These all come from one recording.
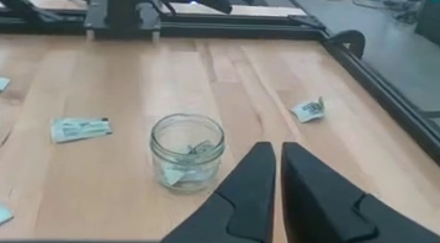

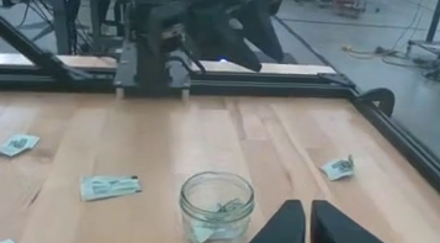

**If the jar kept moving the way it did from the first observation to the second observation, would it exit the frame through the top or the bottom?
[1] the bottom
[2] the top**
1

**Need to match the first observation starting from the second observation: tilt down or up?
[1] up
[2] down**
2

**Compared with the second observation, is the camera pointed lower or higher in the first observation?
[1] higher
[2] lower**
2

